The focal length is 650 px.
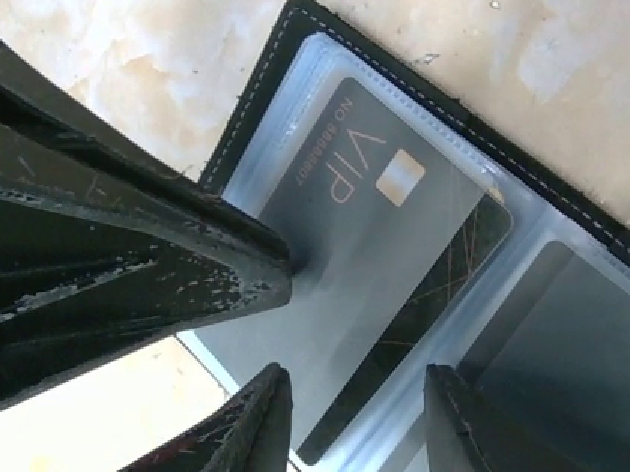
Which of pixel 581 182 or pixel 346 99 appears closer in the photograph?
pixel 581 182

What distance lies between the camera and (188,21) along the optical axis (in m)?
0.204

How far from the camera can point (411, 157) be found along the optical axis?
153 mm

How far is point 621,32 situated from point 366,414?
0.348 feet

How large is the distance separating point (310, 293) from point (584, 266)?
0.070m

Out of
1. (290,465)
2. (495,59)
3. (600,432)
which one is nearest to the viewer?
(600,432)

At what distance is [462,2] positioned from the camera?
0.502ft

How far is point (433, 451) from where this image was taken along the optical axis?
123mm

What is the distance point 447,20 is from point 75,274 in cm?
10.1

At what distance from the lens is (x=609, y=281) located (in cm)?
12.9

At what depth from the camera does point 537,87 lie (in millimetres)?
142

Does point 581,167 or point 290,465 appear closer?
point 581,167

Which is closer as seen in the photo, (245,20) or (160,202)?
(160,202)

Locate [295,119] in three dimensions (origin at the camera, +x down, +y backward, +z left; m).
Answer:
(-0.030, -0.173, 0.004)

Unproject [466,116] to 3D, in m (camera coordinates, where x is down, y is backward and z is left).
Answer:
(-0.027, -0.150, -0.035)

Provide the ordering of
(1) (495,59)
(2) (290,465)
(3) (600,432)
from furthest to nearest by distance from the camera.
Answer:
(2) (290,465), (1) (495,59), (3) (600,432)

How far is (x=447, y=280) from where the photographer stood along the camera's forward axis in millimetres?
148

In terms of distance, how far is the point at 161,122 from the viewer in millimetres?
212

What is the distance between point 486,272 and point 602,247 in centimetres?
2.6

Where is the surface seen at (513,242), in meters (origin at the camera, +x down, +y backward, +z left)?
(0.001, -0.140, -0.044)

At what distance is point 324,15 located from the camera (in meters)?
0.172

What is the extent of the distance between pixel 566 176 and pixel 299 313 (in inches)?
3.00

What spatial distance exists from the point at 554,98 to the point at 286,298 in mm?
77
